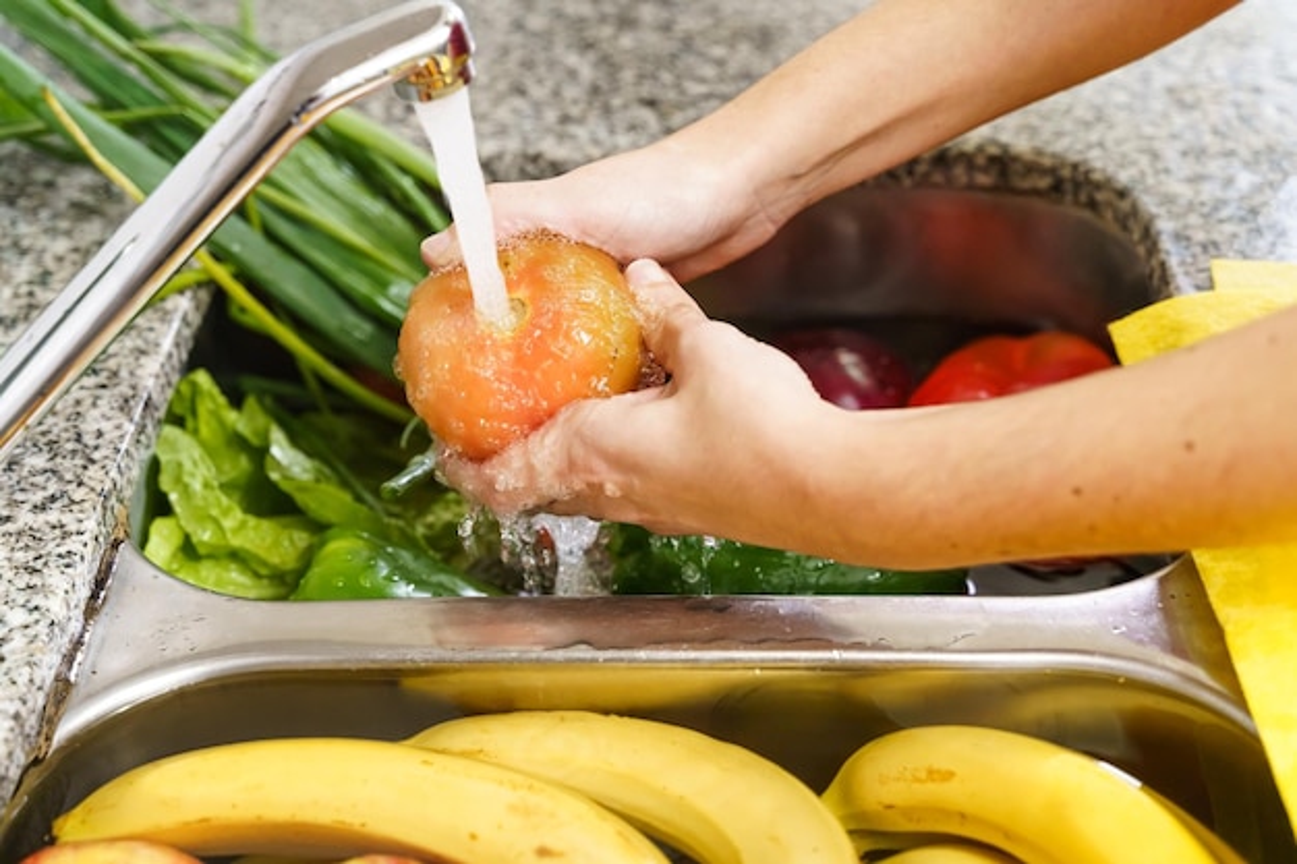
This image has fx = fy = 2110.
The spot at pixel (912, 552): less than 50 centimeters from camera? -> no
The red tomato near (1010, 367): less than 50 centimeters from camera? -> no
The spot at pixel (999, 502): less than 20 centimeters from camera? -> no
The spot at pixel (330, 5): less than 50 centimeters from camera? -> no
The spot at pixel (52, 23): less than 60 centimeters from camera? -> no
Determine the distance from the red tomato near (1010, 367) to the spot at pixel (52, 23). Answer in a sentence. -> The real-world distance between the red tomato near (1010, 367) and the spot at pixel (52, 23) is approximately 40.4 centimeters.
